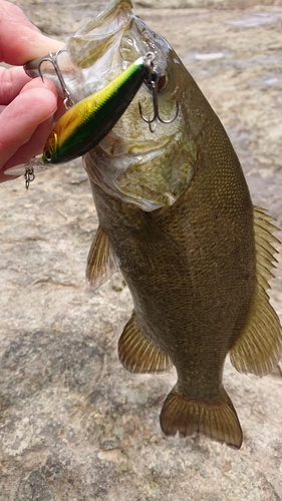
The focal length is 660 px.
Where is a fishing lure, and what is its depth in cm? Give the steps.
Position in the image: (95, 114)
Endpoints: (44, 162), (154, 56)
Size in the image = sqrt((154 - 44)^2 + (162 - 56)^2) = 153 px
True size ≈ 5.7 cm
Distance from the camera = focal length * true size / size in the image = 660 * 5.7 / 153 = 24.6 cm
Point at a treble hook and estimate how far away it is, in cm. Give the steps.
Position in the image: (155, 103)
Endpoints: (153, 66), (154, 131)
Size in the image = sqrt((154 - 153)^2 + (131 - 66)^2) = 65 px
True size ≈ 2.7 cm
Distance from the camera = focal length * true size / size in the image = 660 * 2.7 / 65 = 27.4 cm
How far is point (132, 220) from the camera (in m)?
0.313
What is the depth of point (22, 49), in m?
0.329
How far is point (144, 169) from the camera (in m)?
0.295
